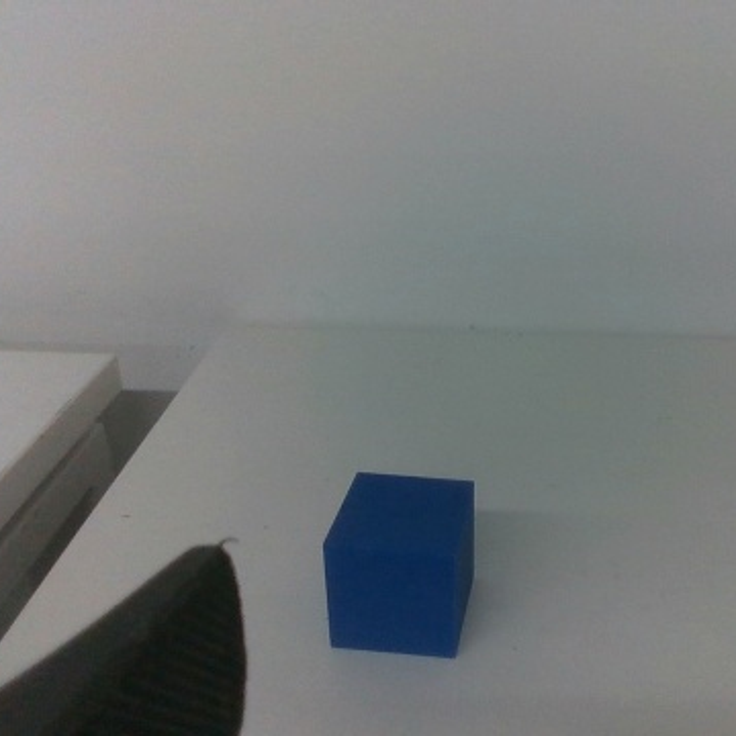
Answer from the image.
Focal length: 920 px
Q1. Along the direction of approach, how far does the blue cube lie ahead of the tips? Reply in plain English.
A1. The approach-axis offset between the TCP and the blue cube is 192 mm.

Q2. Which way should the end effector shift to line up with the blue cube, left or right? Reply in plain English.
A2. To grasp the blue cube, the jaws have to slide left.

